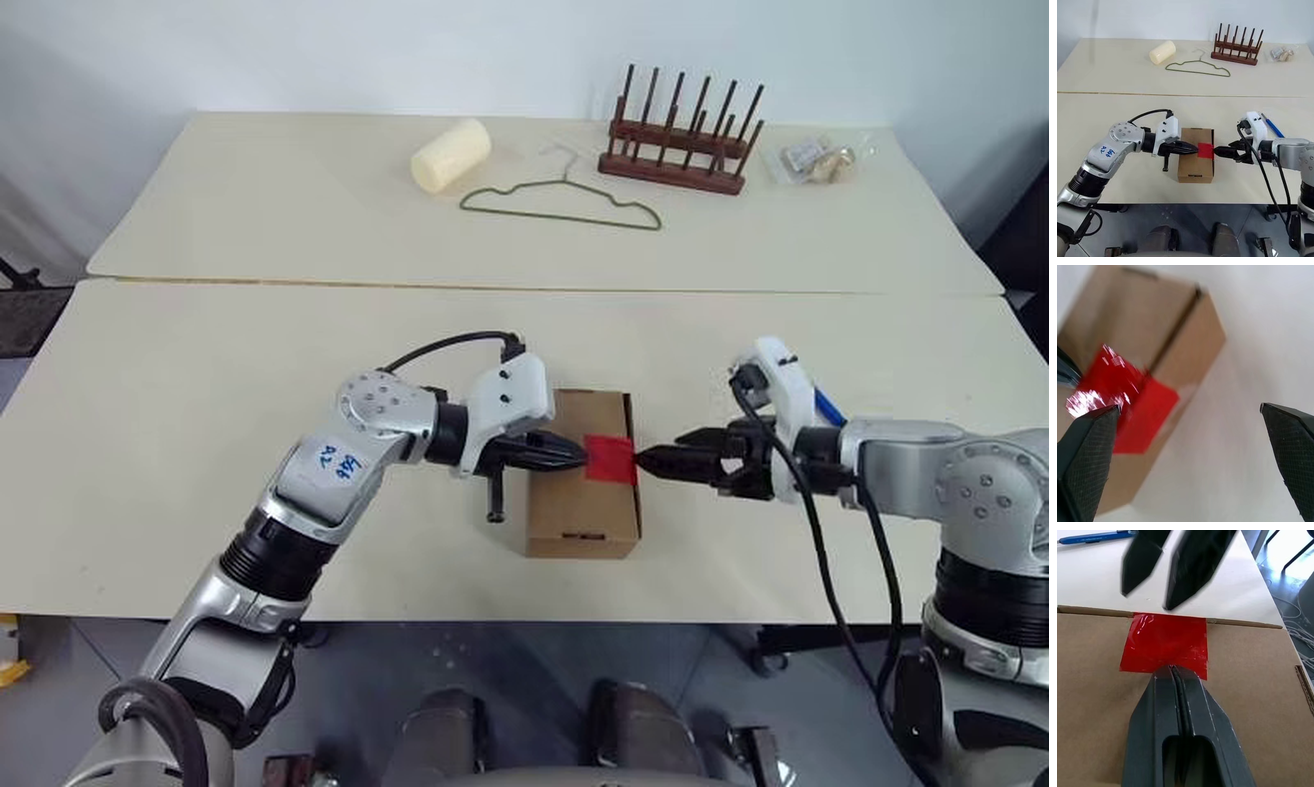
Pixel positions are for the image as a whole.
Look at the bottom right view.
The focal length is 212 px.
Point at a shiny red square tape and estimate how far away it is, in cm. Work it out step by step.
Location: (1165, 644)
Edge pixels: (1126, 640), (1207, 649)
Span in pixels = √((1207 − 1126)² + (649 − 640)²) = 81 px
True span ≈ 4.5 cm
Depth = focal length × true span / span in pixels = 212 × 4.5 / 81 = 11.8 cm
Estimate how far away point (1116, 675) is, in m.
0.104
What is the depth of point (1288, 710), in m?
0.095
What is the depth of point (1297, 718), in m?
0.092
